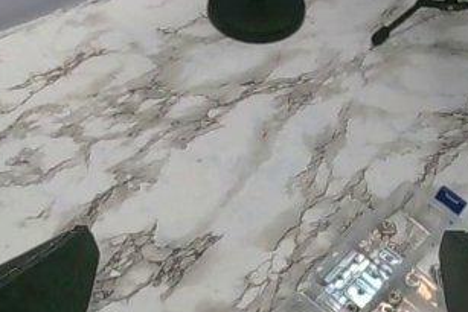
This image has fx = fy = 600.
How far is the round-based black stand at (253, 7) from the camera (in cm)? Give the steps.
Actual size ~ 10.5 cm
Edge pixels: (209, 7), (304, 7)
Size in the image = 304 - 209 = 95 px
Depth = focal length * actual size / size in the image = 600 * 10.5 / 95 = 66.3 cm
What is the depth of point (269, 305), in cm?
47.9
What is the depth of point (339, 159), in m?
0.568
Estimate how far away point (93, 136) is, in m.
0.557
